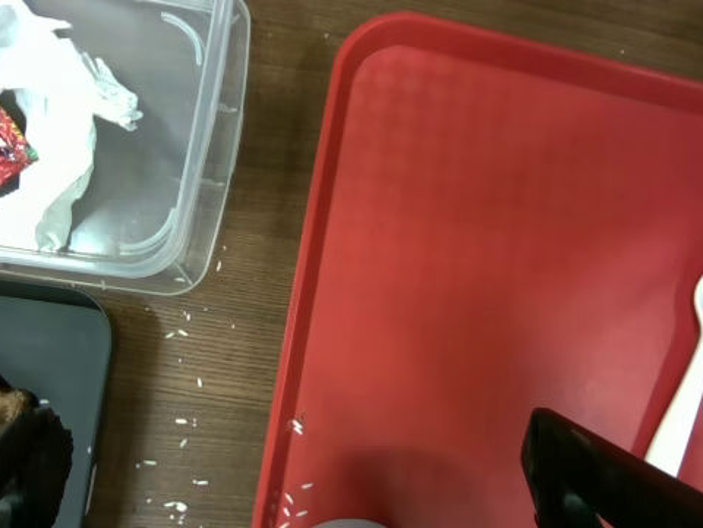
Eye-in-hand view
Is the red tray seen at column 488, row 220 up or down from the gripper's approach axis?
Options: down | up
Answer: down
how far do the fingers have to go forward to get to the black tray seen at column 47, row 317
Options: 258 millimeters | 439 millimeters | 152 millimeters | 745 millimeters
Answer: 152 millimeters
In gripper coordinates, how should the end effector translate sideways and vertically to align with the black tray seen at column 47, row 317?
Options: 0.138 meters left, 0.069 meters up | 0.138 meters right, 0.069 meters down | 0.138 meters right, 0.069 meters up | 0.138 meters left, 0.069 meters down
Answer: 0.138 meters left, 0.069 meters down
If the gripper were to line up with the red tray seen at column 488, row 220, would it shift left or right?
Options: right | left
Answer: right
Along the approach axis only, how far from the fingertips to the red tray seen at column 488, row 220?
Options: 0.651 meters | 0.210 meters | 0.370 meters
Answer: 0.210 meters
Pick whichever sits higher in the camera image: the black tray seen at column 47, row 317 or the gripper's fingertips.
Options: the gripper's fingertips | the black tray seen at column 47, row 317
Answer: the black tray seen at column 47, row 317
